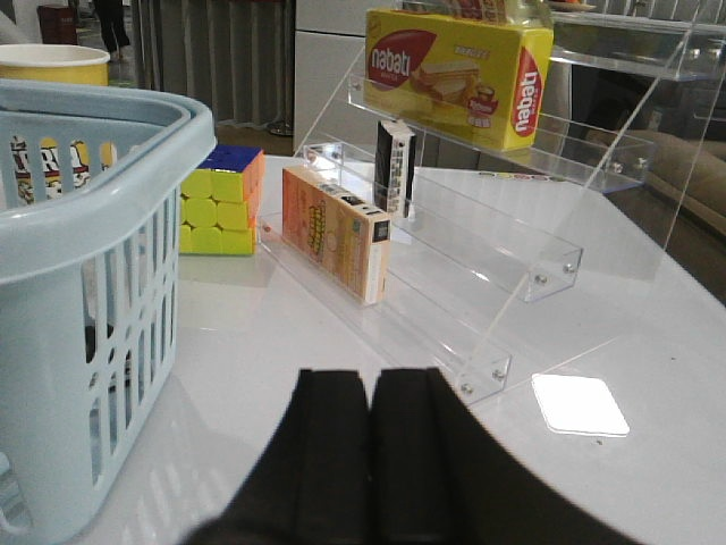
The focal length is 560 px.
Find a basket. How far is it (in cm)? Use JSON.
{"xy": [92, 227], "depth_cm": 19.0}
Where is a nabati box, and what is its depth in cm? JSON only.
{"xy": [459, 63], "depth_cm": 45.8}
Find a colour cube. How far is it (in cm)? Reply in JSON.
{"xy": [221, 199], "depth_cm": 53.6}
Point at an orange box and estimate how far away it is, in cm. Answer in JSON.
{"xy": [335, 233], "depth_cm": 50.2}
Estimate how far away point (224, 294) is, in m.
0.50
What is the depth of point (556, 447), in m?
0.36
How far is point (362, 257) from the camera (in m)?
0.47
